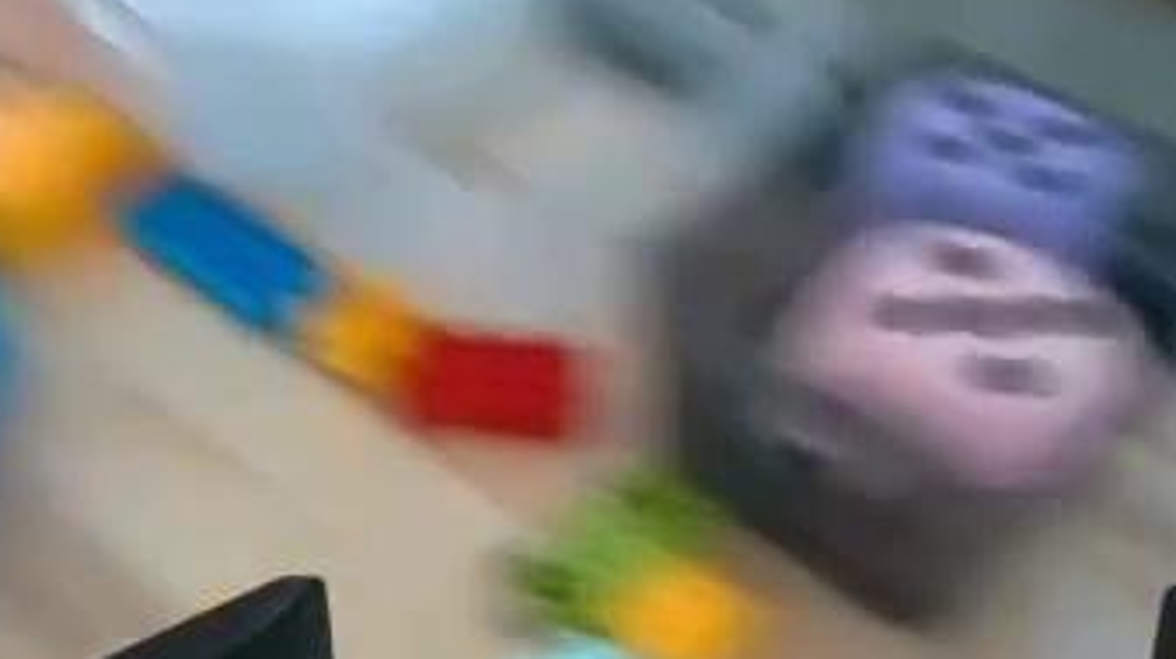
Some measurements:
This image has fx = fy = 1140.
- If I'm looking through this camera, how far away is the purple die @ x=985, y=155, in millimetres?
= 376
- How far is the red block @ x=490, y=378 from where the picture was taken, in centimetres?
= 38.0
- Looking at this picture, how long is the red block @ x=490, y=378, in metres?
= 0.057
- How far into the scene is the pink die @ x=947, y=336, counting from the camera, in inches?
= 12.3
